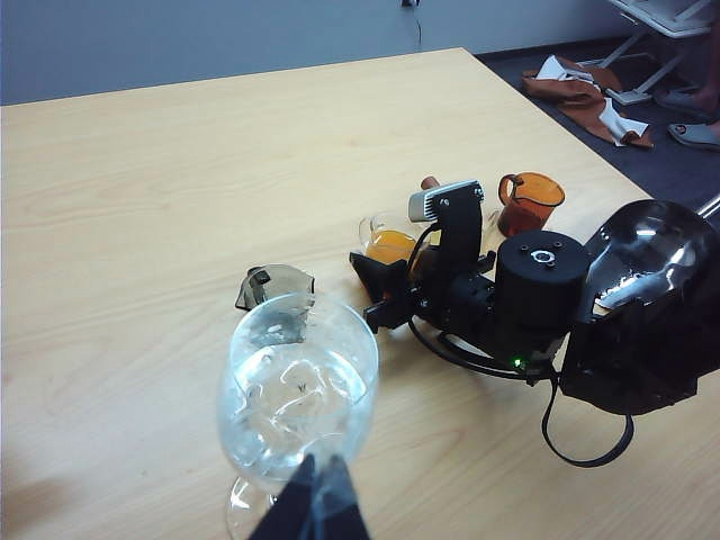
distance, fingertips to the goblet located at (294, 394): 5.6 inches
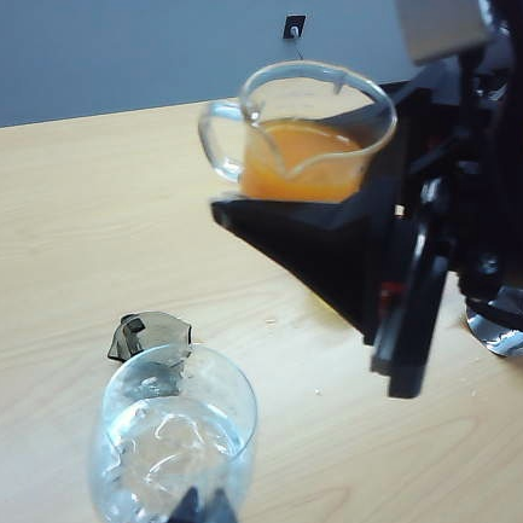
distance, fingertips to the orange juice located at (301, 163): 5.6 inches
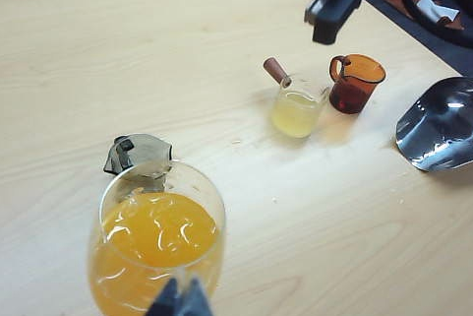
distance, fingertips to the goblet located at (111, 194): 6.9 inches
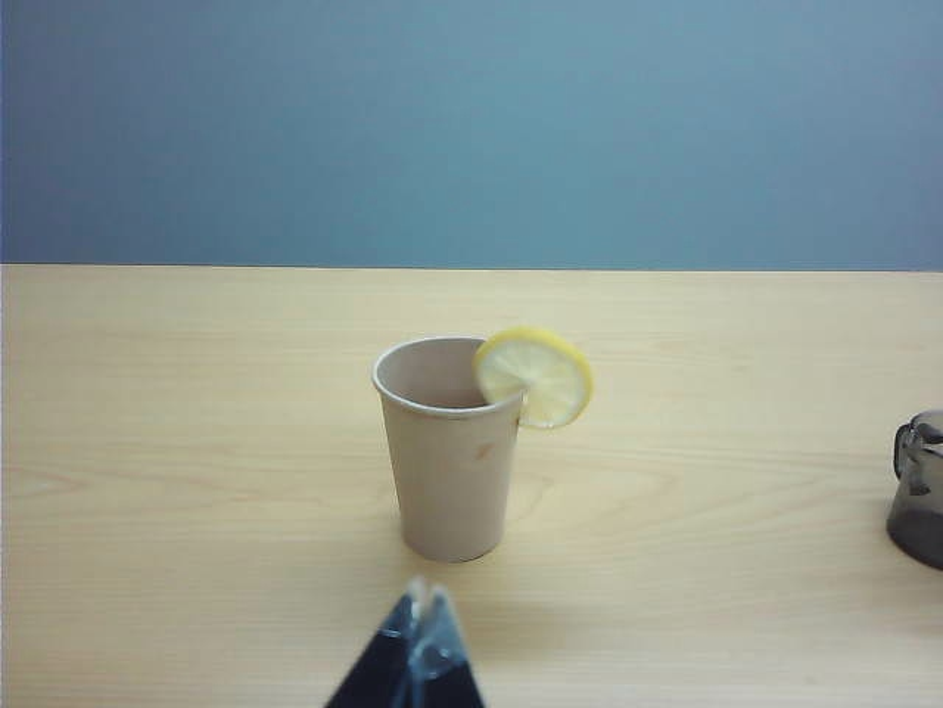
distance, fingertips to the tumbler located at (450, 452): 7.8 inches
